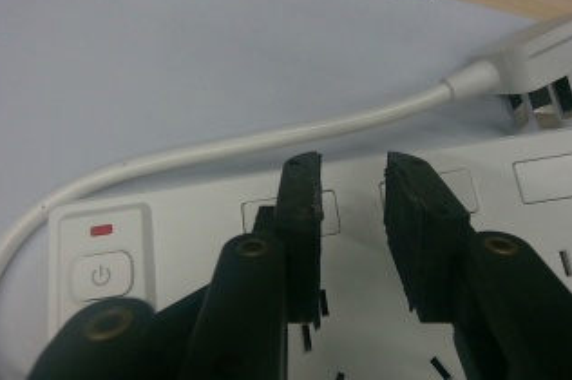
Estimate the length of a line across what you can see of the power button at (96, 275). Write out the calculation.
Actual span ≈ 1.8 cm
Edge pixels: (71, 275), (131, 275)
Span in the image = 131 - 71 = 60 px
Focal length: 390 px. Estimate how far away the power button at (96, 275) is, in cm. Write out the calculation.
Depth = focal length · actual span / span in the image = 390 · 1.8 / 60 = 11.7 cm
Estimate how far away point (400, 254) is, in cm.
8.8
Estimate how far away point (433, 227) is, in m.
0.07
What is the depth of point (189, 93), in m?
0.16
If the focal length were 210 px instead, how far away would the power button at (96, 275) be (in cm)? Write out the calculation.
Depth = focal length · actual span / span in the image = 210 · 1.8 / 60 = 6.3 cm
